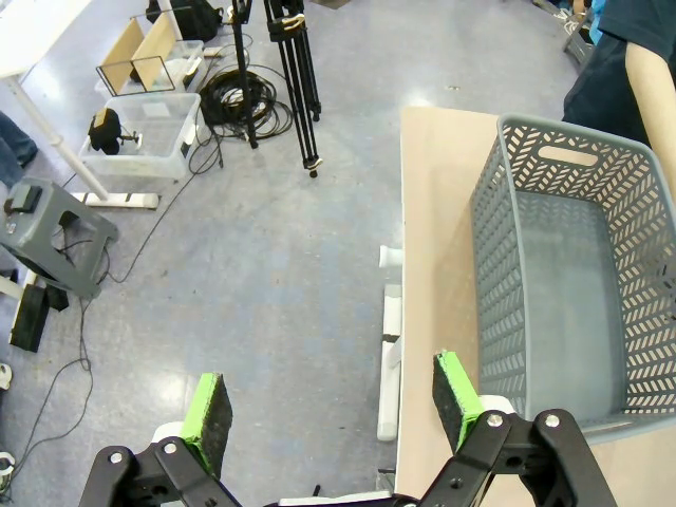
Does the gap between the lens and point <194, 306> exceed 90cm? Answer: Yes.
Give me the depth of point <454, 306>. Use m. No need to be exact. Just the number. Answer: 0.39
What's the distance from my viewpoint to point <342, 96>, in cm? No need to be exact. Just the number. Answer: 164
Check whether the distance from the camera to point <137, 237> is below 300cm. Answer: Yes.
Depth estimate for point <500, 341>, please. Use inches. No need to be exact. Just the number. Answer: 12
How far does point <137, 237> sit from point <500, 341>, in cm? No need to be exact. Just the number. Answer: 144
